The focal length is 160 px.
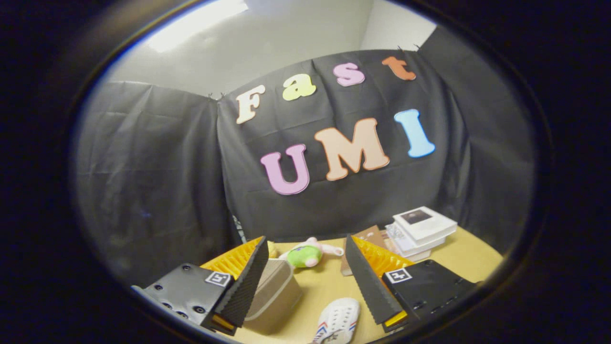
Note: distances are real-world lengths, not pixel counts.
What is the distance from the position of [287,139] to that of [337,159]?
1.170 feet

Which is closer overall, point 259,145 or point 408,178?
point 408,178

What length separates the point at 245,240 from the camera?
1.044 metres

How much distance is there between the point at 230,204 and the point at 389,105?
4.374ft

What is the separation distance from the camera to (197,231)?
72.3 centimetres

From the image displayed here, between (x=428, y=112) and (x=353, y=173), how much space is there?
2.246ft

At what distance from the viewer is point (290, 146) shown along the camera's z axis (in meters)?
0.966

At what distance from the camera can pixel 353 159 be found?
846 mm

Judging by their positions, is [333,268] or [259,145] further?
[259,145]

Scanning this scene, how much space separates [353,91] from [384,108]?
233mm

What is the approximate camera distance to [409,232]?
0.412 m

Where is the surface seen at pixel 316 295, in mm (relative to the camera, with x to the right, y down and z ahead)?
(23, 406, 346)

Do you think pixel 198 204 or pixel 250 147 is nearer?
pixel 198 204

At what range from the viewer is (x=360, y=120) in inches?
32.46

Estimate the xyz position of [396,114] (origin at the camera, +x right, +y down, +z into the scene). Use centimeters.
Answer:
(51.7, -43.2, 75.2)

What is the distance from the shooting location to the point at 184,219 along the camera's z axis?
669mm

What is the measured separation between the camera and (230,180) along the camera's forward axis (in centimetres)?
107.0

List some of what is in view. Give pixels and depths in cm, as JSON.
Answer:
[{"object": "green plush toy", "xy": [306, 254], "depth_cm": 50.0}, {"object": "box", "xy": [275, 294], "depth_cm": 25.3}, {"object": "counter", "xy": [329, 286], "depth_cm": 37.7}]
